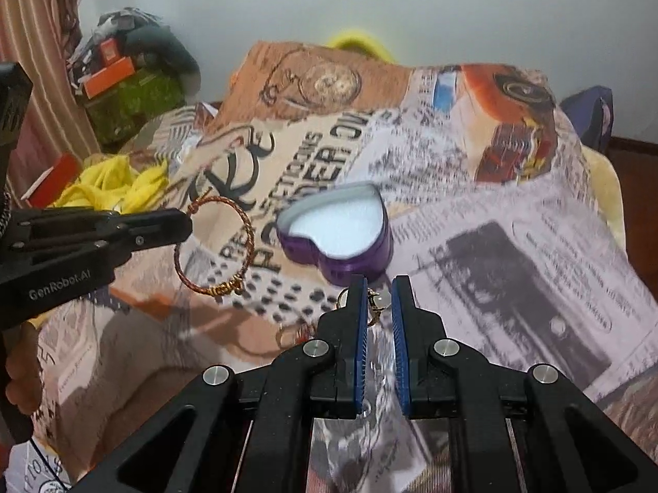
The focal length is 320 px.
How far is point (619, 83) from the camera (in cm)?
118.8
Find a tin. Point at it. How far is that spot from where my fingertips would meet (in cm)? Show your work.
Where the fingertips would meet: pixel (376, 295), depth ~ 12.9 cm
Tin: pixel (353, 259), depth ~ 23.5 cm
Forward = object depth - fingertip depth = 23.5 - 12.9 = 10.6 cm
Right of the fingertips ~ -1.6 cm
Down from the fingertips ~ 0.2 cm
Distance = sqrt(forward**2 + right**2 + down**2) = sqrt(10.6**2 + (-1.6)**2 + 0.2**2) = 10.7 cm
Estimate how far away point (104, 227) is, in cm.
12.2
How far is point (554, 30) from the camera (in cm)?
112.1
